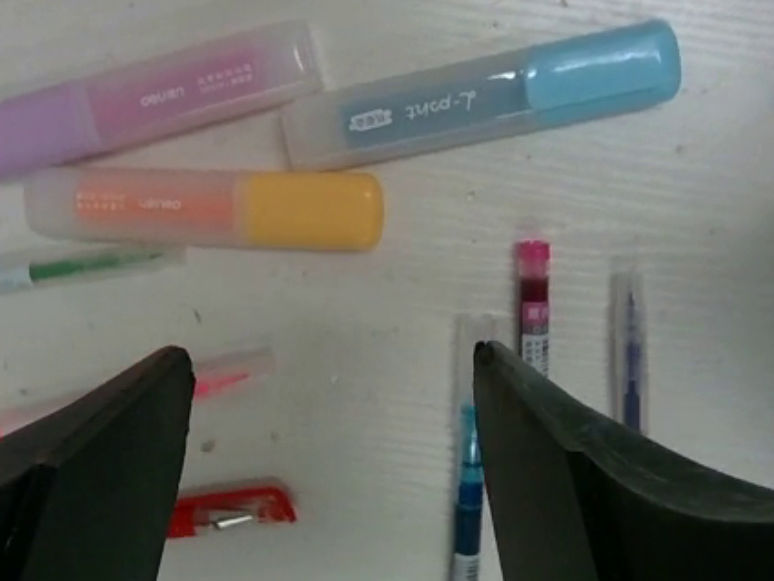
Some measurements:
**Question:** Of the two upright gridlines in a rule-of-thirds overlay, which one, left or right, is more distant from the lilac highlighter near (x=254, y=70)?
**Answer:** right

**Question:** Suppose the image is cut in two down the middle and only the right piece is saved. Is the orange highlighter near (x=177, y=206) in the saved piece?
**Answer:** no

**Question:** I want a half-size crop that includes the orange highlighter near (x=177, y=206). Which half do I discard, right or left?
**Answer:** right

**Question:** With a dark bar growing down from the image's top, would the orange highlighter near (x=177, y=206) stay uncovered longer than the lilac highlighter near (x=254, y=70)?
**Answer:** yes

